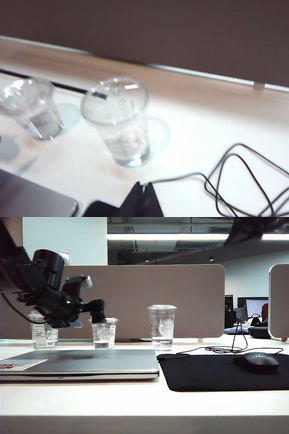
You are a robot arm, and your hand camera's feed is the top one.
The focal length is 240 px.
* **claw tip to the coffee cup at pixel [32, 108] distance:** 38.5 centimeters.
